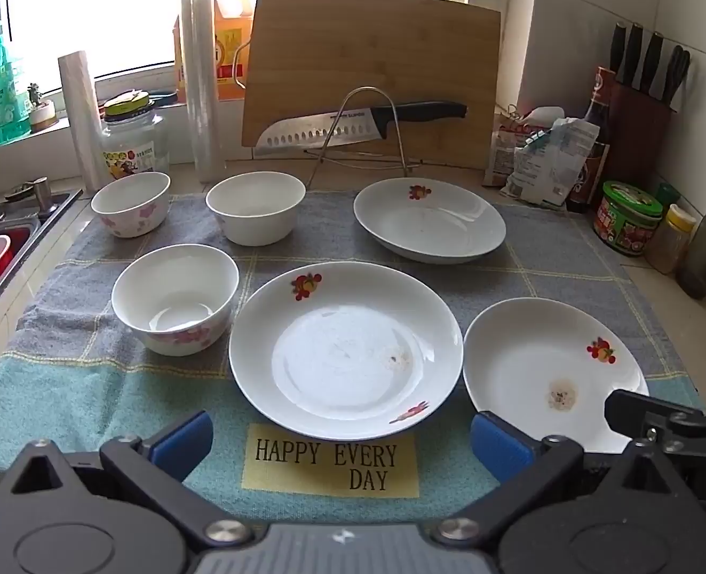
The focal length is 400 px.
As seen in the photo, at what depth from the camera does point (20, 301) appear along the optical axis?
1.172ft

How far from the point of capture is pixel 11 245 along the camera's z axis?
1.464 ft

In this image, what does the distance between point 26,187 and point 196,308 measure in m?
0.547

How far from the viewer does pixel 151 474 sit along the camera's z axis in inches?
2.95

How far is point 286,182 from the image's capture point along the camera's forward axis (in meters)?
0.464

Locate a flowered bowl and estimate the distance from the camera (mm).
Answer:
(175, 298), 347 mm

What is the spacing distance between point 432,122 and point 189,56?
1.155 ft

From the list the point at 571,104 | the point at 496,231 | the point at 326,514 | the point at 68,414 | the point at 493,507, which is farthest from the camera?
the point at 571,104

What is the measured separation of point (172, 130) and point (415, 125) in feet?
1.307

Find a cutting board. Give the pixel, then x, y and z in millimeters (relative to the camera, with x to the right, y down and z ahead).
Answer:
(371, 73), at (27, -300, 500)

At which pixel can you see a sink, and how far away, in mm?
(20,235), 468 mm

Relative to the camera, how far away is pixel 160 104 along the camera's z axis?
56.5 centimetres

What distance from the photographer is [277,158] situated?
0.644 m

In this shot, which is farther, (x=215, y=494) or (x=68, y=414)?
(x=68, y=414)

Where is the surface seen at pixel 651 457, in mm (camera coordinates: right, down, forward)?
(71, 38, 68)

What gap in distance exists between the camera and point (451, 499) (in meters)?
0.238

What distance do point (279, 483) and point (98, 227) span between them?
43.7 centimetres

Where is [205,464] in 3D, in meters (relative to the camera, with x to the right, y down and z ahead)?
(-0.104, 0.124, 0.246)

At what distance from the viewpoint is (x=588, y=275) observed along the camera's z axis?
1.460 ft

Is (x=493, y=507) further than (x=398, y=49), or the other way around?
(x=398, y=49)
